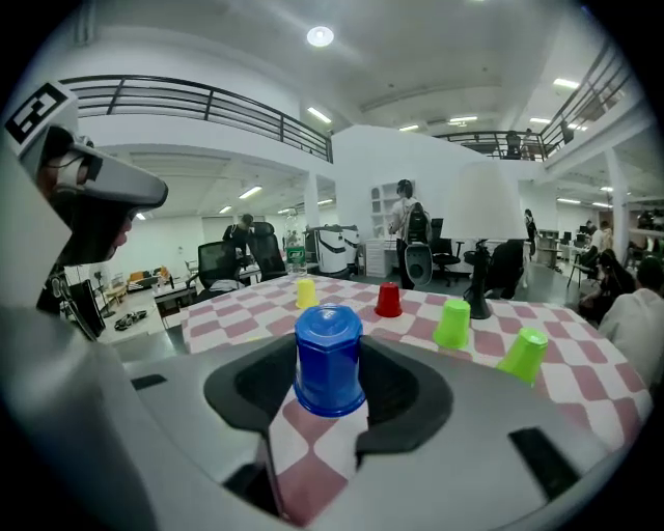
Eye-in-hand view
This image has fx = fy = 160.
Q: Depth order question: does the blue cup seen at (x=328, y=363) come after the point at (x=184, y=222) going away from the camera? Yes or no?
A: No.
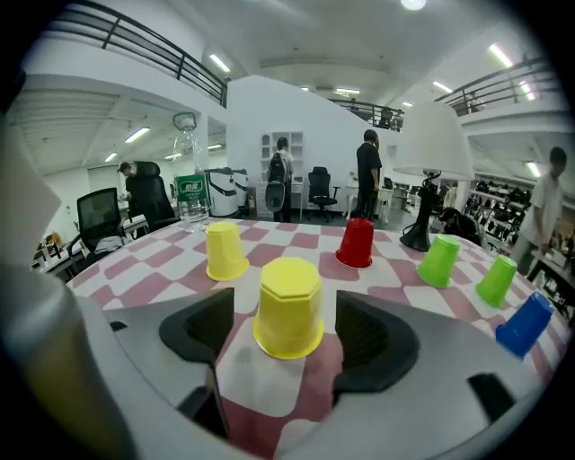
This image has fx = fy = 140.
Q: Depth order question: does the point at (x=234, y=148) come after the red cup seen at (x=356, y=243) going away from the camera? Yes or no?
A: Yes.
